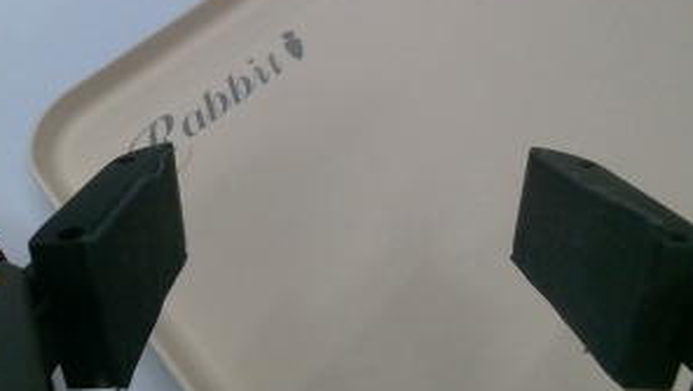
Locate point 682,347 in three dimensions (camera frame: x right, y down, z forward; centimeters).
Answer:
(5.0, 2.3, 7.9)

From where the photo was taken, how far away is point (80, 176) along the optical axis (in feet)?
0.687

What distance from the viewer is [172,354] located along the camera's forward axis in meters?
0.162

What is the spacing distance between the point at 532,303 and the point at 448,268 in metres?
0.029

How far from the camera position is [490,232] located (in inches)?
7.19

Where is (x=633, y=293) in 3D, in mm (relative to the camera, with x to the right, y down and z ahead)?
(44, 15, 80)

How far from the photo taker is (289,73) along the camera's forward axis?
23.0 centimetres

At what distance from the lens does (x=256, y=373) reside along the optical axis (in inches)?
6.44

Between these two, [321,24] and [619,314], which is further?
[321,24]

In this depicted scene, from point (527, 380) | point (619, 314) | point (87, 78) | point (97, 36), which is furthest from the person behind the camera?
point (97, 36)

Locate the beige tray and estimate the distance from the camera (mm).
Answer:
(427, 52), 229 mm

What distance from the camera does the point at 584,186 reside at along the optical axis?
0.092m

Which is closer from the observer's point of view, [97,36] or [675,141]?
[675,141]

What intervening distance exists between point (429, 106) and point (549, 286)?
125 mm

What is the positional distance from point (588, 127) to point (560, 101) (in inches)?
0.61

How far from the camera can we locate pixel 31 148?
0.205 meters

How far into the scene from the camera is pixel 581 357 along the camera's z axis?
159 mm
